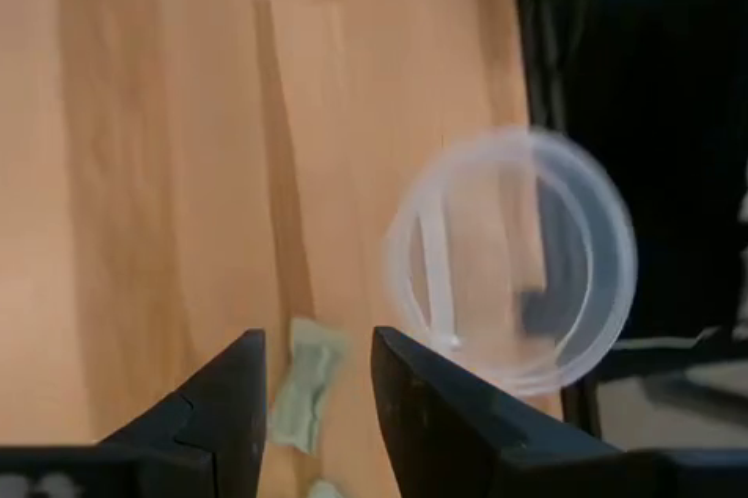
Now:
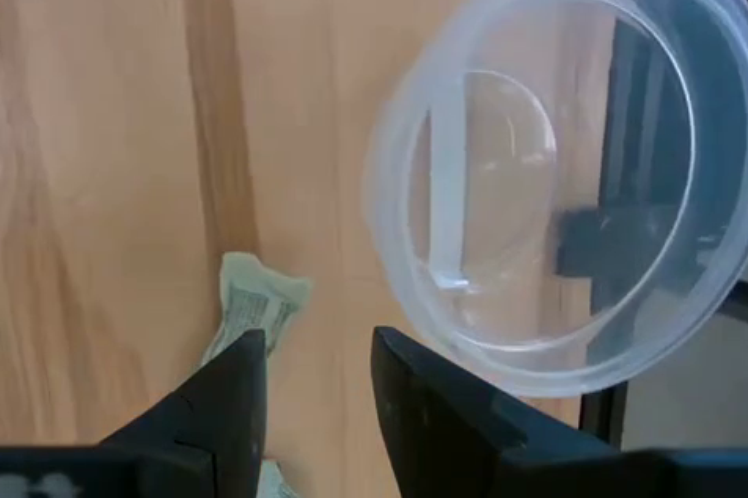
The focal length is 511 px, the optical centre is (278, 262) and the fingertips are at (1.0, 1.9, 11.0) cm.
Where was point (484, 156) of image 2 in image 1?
[461, 254]
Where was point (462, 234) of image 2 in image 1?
[452, 306]
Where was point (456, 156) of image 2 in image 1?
[442, 253]
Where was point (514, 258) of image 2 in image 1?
[492, 324]
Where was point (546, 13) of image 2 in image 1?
[490, 171]
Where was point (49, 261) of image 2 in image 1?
[177, 325]
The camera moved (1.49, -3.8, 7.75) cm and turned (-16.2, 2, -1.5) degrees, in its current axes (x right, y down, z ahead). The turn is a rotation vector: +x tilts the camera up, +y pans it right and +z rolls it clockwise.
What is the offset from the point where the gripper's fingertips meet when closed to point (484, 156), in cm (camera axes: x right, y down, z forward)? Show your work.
Match in image 1: (461, 254)
Lens distortion: small
Corrected for the turn = (461, 254) rotated by (16.2, -2, 1.5) degrees = (451, 111)
Parallax in y = 111 − 156 = -45 px
Pixels from centre = 111 − 262 = -151 px
Depth = (focal length × move down − pixels from centre × move ahead) / parallax = (511 × (-3.8) − (-151) × 7.75) / (-45) = (-1941.8 − (-1170.25)) / (-45) = -771.55 / (-45) = 17.1 cm
Right of the camera = (x − centre x) × depth / focal length = (484 − 278) × 17.1 / 511 = 6.9 cm
Down from the camera = (y − centre y) × depth / focal length = (156 − 262) × 17.1 / 511 = -3.5 cm
From the fingertips = (right, down, depth) − fingertips = (6.9, -3.5, 17.1) − (1.0, 1.9, 11.0) = (5.9, -5.4, 6.1) cm
Between the fingers? no
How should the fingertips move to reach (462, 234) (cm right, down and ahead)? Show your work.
Match in image 1: (452, 306)
Lens distortion: small
Corrected for the turn = (452, 306) rotated by (16.2, -2, 1.5) degrees = (435, 165)
Parallax in y = 165 − 234 = -69 px
Pixels from centre = 165 − 262 = -97 px
Depth = (focal length × move down − pixels from centre × move ahead) / parallax = (511 × (-3.8) − (-97) × 7.75) / (-69) = (-1941.8 − (-751.75)) / (-69) = -1190.05 / (-69) = 17.2 cm
Right of the camera = (x − centre x) × depth / focal length = (462 − 278) × 17.2 / 511 = 6.2 cm
Down from the camera = (y − centre y) × depth / focal length = (234 − 262) × 17.2 / 511 = -0.9 cm
From the fingertips = (right, down, depth) − fingertips = (6.2, -0.9, 17.2) − (1.0, 1.9, 11.0) = (5.2, -2.8, 6.2) cm
Between the fingers? no
